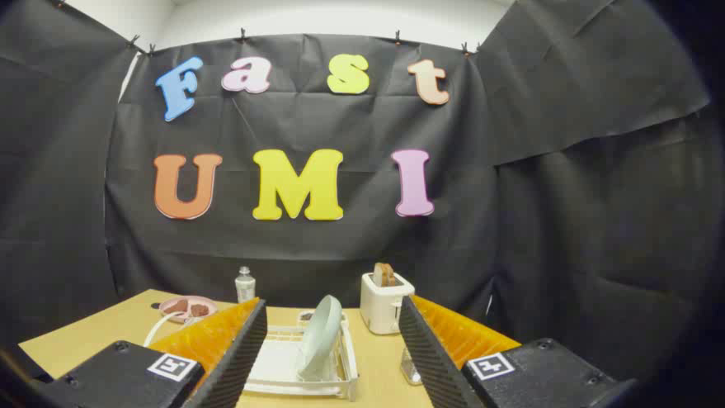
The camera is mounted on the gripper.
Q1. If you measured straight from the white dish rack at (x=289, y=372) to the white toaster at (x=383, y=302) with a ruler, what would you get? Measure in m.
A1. 0.33 meters.

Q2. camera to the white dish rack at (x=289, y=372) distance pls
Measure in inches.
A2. 17 inches.

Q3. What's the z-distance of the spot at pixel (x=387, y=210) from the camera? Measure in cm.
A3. 104 centimeters.

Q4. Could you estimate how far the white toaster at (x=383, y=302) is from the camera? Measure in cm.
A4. 68 centimeters.

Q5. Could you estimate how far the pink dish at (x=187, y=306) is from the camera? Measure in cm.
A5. 67 centimeters.

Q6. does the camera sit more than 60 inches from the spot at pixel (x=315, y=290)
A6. Nope.

